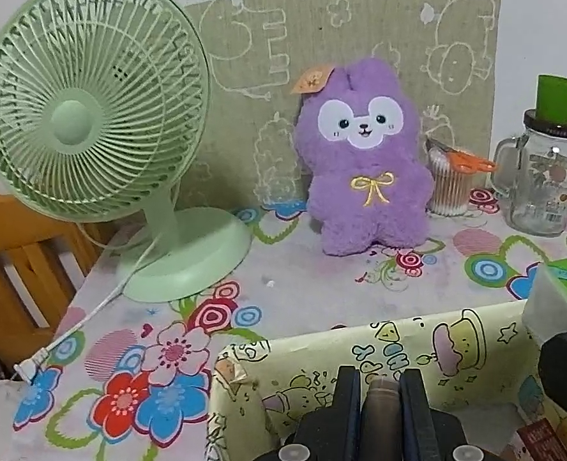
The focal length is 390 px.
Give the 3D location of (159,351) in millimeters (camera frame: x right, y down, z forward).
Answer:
(-119, 107, 341)

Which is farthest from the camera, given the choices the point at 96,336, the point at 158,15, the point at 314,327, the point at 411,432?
the point at 96,336

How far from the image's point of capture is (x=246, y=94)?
47.9cm

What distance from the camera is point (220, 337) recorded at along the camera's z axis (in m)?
0.345

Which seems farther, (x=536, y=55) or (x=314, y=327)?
(x=536, y=55)

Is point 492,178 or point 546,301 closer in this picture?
point 546,301

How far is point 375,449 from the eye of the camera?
0.314 ft

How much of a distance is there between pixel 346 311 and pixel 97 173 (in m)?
0.249

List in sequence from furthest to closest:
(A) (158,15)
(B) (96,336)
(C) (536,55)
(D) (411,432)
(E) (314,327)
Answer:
(C) (536,55)
(B) (96,336)
(E) (314,327)
(A) (158,15)
(D) (411,432)

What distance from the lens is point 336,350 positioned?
193 mm

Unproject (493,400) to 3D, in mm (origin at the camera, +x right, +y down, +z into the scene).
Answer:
(138, 114, 219)

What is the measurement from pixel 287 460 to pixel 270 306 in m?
0.298

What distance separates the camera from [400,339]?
193 mm

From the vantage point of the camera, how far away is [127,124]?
0.914 feet

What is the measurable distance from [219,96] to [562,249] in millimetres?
457

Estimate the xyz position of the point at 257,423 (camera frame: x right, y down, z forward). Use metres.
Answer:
(-0.019, 0.106, 0.201)

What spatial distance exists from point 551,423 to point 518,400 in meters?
0.051

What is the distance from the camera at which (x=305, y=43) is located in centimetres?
44.1

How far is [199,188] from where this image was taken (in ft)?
1.793

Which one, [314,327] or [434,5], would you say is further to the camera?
[434,5]

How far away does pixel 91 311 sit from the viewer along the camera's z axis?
1.338ft

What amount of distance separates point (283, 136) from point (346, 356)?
364mm

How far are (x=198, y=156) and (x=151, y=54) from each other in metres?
0.266
